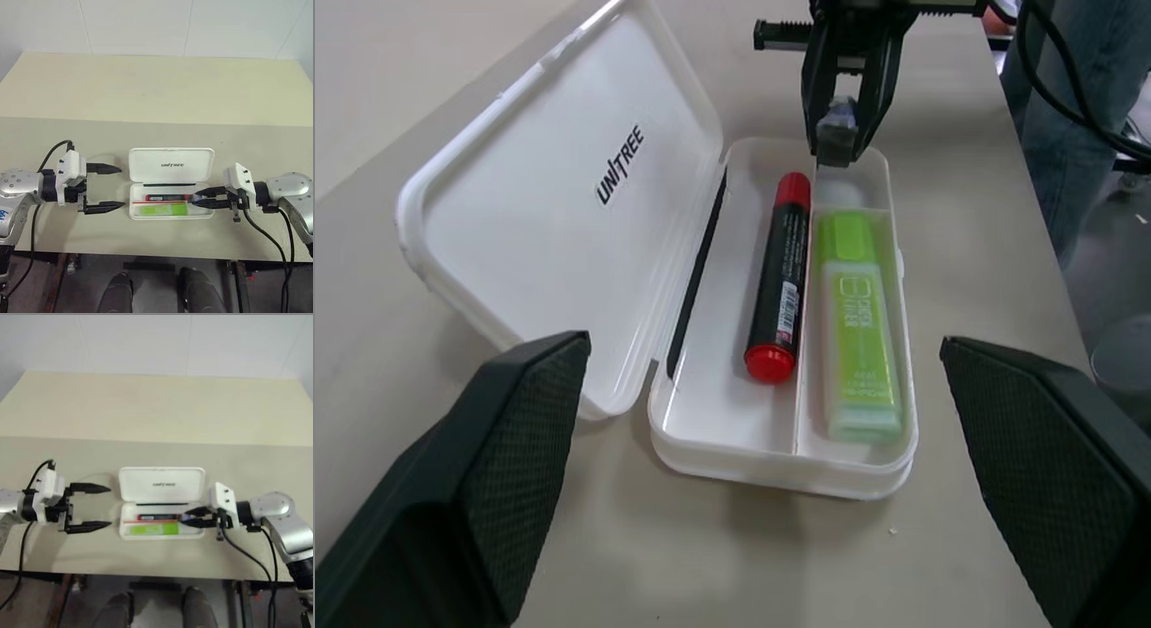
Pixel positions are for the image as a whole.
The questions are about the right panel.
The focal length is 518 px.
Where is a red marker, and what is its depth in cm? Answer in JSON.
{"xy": [777, 278], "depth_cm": 20.6}
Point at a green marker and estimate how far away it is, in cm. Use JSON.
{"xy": [857, 315], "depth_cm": 20.0}
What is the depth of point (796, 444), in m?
0.170
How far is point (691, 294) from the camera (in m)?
0.220
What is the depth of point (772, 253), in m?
0.218
